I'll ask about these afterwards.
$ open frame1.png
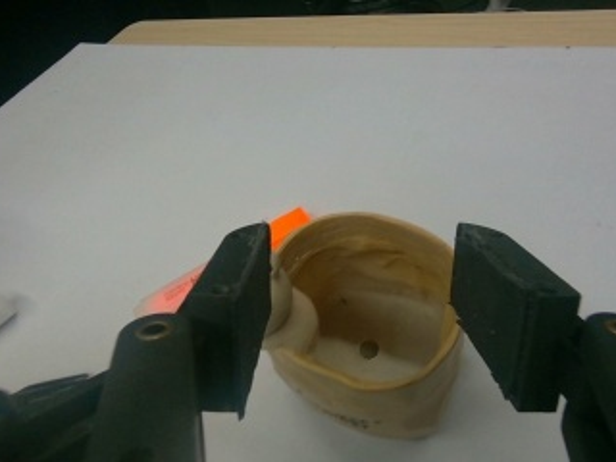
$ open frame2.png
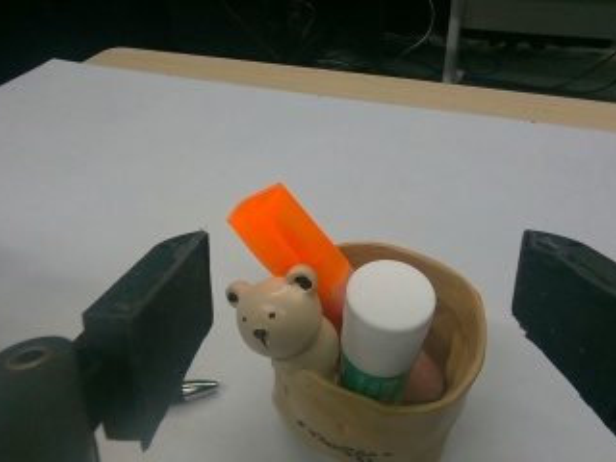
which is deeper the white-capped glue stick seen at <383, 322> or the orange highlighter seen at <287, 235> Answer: The orange highlighter
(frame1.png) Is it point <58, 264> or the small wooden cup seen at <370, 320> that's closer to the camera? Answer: The small wooden cup seen at <370, 320>
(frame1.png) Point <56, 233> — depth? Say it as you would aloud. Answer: Thirty-four centimetres
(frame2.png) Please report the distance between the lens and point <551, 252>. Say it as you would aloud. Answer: Eight centimetres
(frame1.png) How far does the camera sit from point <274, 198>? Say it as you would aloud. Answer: Twenty-nine centimetres
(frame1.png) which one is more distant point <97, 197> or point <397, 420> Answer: Point <97, 197>
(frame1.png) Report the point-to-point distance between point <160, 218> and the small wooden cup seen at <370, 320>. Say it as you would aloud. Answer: Eighteen centimetres
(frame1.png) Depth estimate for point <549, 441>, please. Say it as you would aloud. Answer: Sixteen centimetres
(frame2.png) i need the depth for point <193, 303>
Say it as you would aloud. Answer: Eight centimetres
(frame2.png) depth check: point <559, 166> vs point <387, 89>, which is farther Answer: Point <387, 89>
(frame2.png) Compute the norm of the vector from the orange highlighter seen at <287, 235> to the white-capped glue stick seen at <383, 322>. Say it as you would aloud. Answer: Four centimetres
